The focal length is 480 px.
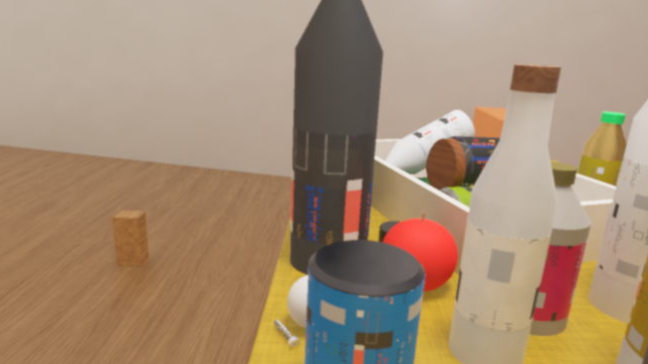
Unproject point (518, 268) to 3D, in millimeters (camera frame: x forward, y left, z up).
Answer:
(342, -140, -62)

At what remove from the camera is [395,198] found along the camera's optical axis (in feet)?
2.18

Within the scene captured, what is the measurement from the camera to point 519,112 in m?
0.33

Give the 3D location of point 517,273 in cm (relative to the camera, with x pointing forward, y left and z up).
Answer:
(34.3, -14.0, -6.6)

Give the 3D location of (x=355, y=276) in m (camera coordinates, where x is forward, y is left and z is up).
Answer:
(0.280, -0.019, -0.056)

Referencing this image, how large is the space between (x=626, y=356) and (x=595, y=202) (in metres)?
0.26

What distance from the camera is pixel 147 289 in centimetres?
215.1

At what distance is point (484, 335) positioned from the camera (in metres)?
0.36

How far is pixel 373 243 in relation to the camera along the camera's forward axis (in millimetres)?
329

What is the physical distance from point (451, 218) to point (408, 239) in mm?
98

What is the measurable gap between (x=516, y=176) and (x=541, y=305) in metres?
0.15

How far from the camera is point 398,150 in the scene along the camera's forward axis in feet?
2.47

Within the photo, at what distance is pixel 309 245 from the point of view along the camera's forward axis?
0.50m

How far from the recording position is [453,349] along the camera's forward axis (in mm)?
388

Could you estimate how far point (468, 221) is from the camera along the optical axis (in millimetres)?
366

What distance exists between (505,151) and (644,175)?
175 mm
